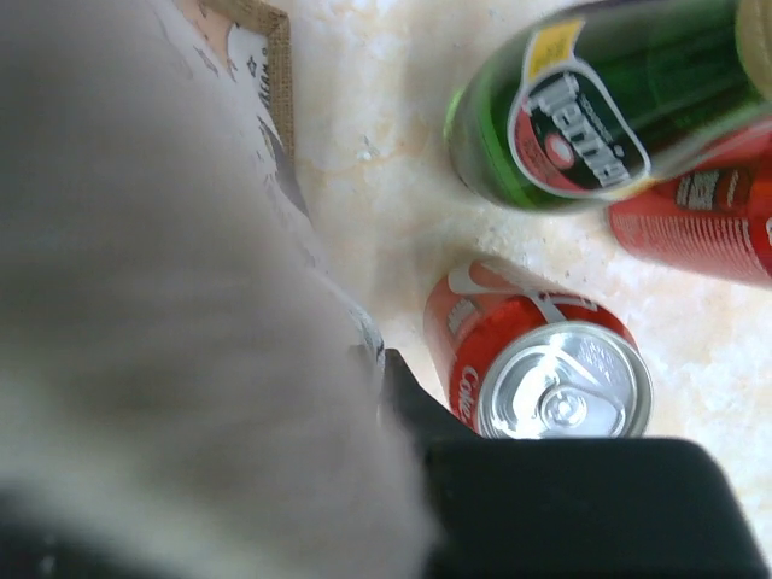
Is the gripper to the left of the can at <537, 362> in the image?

Yep

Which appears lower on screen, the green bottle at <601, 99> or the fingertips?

The fingertips

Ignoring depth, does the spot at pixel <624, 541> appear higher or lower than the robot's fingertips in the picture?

Lower

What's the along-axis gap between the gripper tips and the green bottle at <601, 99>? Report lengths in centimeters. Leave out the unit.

2.1

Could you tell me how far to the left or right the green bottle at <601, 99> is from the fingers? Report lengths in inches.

right 2.1

